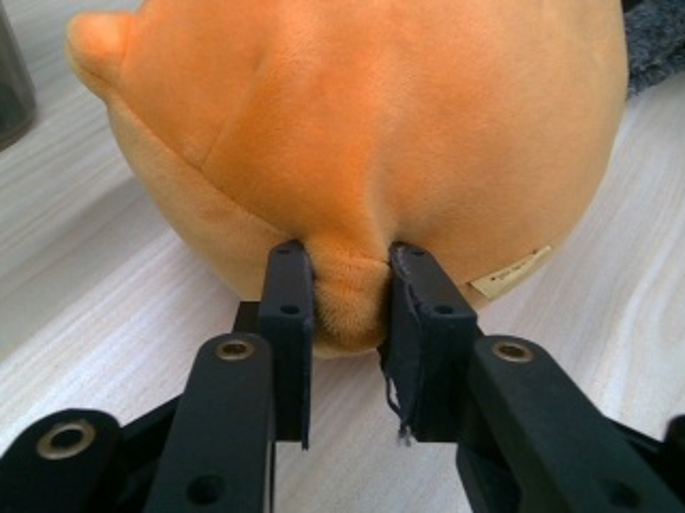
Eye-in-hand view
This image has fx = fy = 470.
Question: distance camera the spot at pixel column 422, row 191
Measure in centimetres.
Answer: 9.6 cm

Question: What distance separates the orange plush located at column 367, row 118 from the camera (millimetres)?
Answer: 104 mm

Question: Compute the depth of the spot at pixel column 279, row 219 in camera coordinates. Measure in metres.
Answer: 0.096 m

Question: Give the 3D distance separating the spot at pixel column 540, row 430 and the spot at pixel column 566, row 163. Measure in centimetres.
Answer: 8.8 cm

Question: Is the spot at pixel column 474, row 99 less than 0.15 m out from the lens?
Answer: yes

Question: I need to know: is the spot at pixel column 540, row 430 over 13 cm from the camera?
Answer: no

